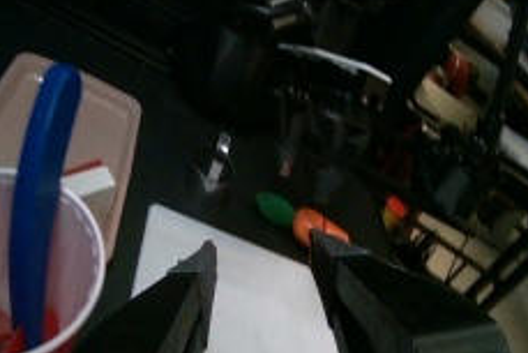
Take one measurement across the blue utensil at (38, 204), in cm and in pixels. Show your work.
Physical size: about 2.5 cm
Opposite edges: (11, 200), (57, 207)
Size in the image = sqrt((57 - 11)^2 + (207 - 200)^2) = 47 px
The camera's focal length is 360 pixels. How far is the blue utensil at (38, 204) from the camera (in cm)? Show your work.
Distance = focal length * physical size / size in the image = 360 * 2.5 / 47 = 19.1 cm
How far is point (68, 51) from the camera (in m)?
0.475
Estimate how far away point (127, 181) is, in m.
0.390
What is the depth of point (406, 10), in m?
0.670
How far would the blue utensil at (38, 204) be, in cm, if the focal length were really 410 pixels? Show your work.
Distance = focal length * physical size / size in the image = 410 * 2.5 / 47 = 21.8 cm
